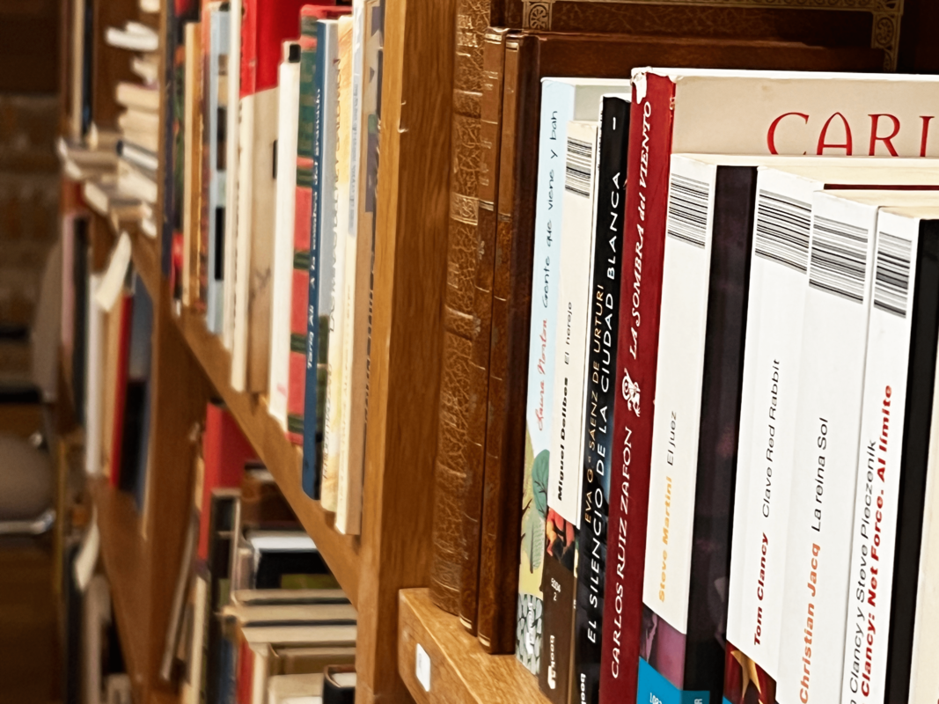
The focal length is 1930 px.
Question: For my depth test, please say which of the black book spine at (717, 425) and the hardcover book at (544, 346) is the farther object.
Answer: The hardcover book.

Question: I want the one farther from the camera, the dark red book spine at (121, 387) or pixel (322, 394).
Answer: The dark red book spine at (121, 387).

Question: I'm wondering how far the black book spine at (717, 425) is from the dark red book spine at (121, 387). In meters, please. Round it.
Answer: 1.41 metres.

Question: depth check: pixel (253, 549) vs pixel (881, 11), which is farther
Answer: Pixel (253, 549).

Question: How far is pixel (484, 469) from where the picture was taken? In meters, please. Round it.
Answer: 0.80 metres.

